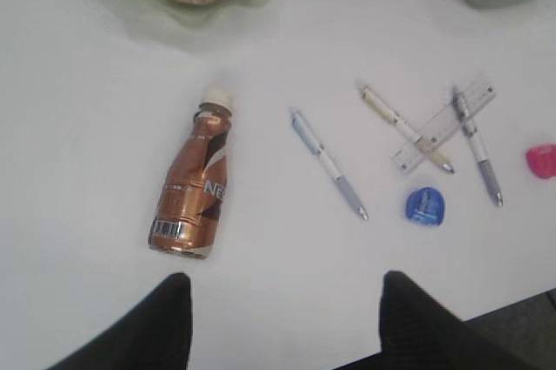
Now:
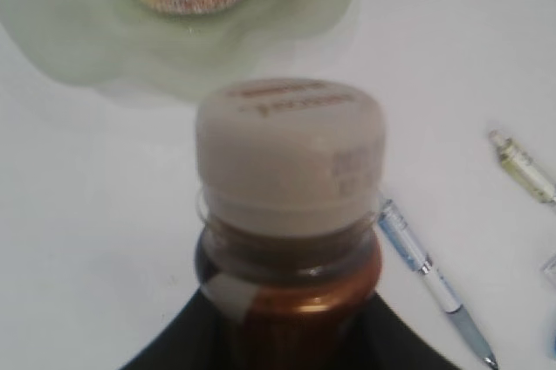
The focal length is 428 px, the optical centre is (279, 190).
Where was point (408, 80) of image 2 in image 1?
[309, 50]
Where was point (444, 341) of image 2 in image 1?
[333, 200]
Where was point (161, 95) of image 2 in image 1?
[169, 45]
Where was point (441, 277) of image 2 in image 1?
[329, 157]
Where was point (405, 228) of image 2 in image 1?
[307, 126]
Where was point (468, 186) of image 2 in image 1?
[344, 109]
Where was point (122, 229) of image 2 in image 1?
[139, 116]
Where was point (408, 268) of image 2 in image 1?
[310, 152]
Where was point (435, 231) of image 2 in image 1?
[326, 133]
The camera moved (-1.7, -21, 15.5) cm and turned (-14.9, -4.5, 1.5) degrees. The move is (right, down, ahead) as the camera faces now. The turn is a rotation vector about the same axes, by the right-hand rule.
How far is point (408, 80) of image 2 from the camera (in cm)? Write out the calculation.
Same point in image 1: (309, 50)
Lens distortion: small
Without the rotation = (309, 50) rotated by (14.9, 4.5, -1.5) degrees = (344, -92)
Shift in y = -92 − 80 = -172 px
Pixels from centre = -92 − 190 = -282 px
Depth = (focal length × move down − pixels from centre × move ahead) ÷ shift = (428 × (-21) − (-282) × 15.5) ÷ (-172) = (-8988 − (-4371)) ÷ (-172) = -4617 ÷ (-172) = 26.8 cm
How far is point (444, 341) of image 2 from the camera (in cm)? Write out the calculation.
Same point in image 1: (333, 200)
Lens distortion: small
Without the rotation = (333, 200) rotated by (14.9, 4.5, -1.5) degrees = (369, 84)
Shift in y = 84 − 341 = -257 px
Pixels from centre = 84 − 190 = -106 px
Depth = (focal length × move down − pixels from centre × move ahead) ÷ shift = (428 × (-21) − (-106) × 15.5) ÷ (-257) = (-8988 − (-1643)) ÷ (-257) = -7345 ÷ (-257) = 28.6 cm
